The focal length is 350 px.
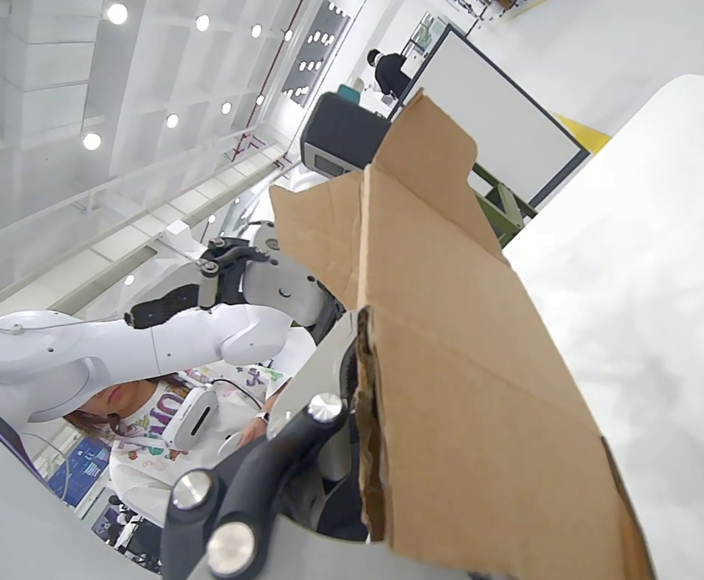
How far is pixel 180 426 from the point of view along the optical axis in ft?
2.639

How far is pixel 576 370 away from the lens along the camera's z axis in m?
0.290

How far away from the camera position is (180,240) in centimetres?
593.4

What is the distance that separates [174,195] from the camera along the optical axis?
6.325 m

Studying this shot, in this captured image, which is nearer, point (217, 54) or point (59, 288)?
point (59, 288)

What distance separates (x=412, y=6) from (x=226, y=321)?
258.71 inches

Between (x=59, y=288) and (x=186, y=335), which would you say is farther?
(x=59, y=288)

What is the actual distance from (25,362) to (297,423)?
0.513 meters

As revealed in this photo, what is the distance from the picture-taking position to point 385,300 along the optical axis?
8.0cm

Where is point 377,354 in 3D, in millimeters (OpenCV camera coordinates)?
(4, 13, 69)

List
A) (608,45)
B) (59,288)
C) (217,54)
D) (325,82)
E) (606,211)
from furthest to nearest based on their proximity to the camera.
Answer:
(325,82)
(217,54)
(59,288)
(608,45)
(606,211)

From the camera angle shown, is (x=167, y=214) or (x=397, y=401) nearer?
(x=397, y=401)

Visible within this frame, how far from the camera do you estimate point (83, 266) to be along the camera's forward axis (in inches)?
200.57

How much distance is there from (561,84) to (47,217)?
574.8 cm

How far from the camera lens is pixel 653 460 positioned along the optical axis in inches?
7.76

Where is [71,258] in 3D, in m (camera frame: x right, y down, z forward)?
(-3.998, -0.443, 5.101)

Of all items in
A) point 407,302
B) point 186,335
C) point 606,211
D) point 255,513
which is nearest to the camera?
point 255,513

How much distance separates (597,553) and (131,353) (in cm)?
55.1

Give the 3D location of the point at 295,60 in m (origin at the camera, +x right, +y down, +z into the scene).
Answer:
(-1.044, -4.092, 6.385)

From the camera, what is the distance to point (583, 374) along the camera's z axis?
281 millimetres

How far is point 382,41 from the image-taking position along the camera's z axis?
565.9 centimetres

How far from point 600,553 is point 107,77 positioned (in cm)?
595.3

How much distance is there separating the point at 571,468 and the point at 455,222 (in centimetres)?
8.9
